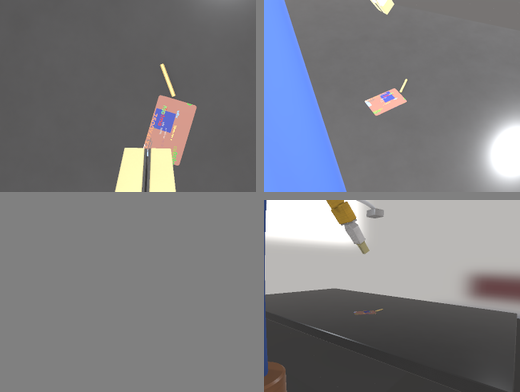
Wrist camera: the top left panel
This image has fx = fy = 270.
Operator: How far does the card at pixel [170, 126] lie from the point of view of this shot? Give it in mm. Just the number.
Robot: 361
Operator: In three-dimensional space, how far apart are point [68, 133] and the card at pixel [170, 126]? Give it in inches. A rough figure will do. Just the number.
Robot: 6
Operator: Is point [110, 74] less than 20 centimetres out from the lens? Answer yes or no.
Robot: no
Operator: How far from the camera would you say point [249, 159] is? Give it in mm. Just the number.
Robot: 342
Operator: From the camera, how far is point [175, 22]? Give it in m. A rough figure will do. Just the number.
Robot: 0.37
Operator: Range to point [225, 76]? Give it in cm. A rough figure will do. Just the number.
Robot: 35
